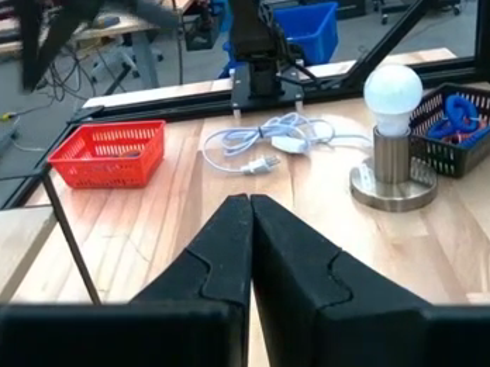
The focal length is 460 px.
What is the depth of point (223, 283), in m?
0.06
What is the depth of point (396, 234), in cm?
47.5
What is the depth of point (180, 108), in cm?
84.7
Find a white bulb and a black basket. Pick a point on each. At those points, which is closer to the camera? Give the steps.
White bulb: at (394, 83), depth ≈ 47.4 cm
Black basket: at (451, 158), depth ≈ 52.5 cm
Depths: 47.4 < 52.5
Answer: white bulb
